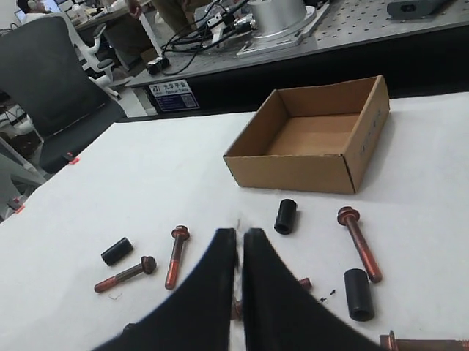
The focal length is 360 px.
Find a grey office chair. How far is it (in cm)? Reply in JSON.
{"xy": [51, 74], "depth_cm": 185.8}
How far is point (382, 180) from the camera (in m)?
0.363
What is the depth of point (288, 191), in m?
0.404
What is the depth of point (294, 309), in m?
0.074
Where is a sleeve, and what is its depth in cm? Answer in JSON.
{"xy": [285, 217], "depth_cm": 35.4}
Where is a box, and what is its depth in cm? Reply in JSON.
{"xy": [292, 173], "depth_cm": 38.3}
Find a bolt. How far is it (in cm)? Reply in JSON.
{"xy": [358, 243], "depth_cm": 30.3}
